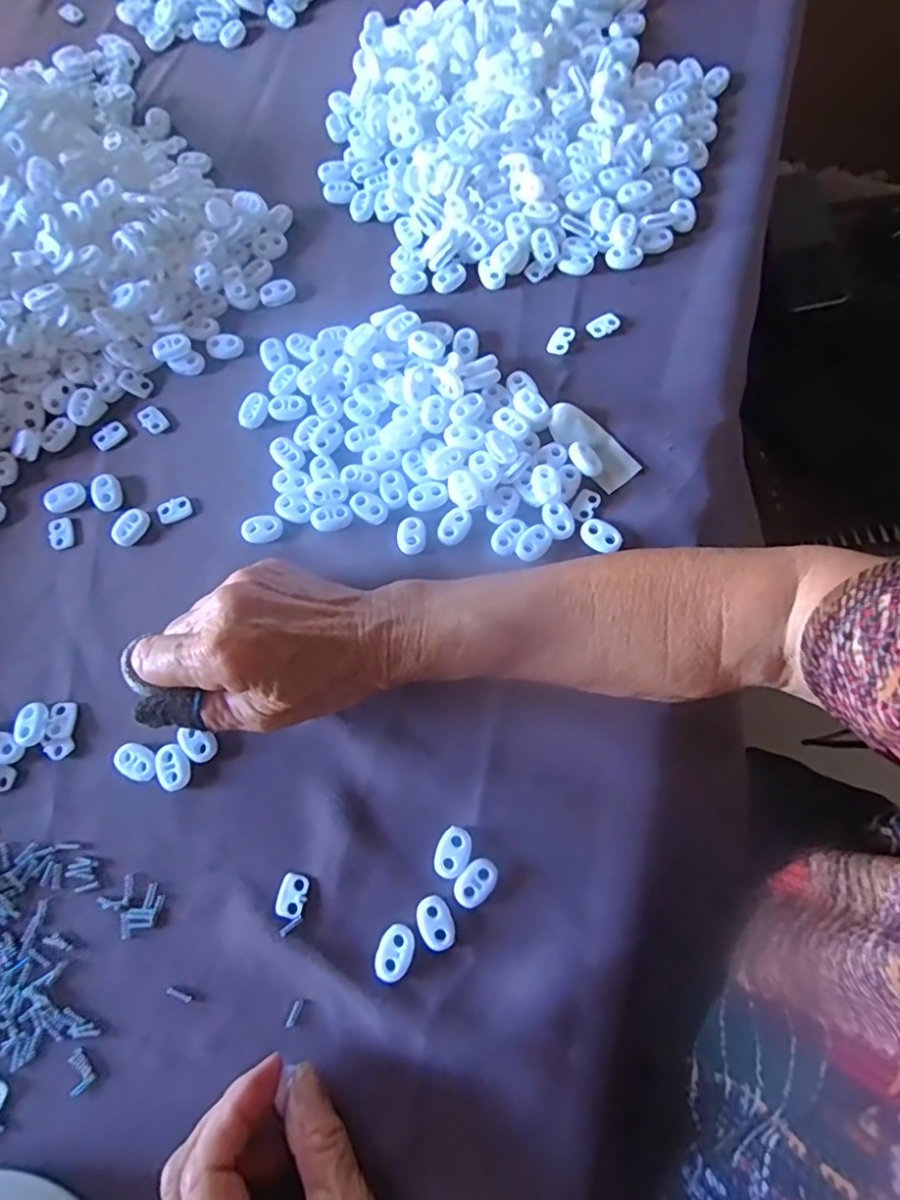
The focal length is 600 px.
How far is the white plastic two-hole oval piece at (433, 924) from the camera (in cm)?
27.6
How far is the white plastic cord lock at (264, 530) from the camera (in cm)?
33.5
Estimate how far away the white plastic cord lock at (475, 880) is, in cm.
28.1
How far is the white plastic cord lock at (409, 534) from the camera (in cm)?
32.8
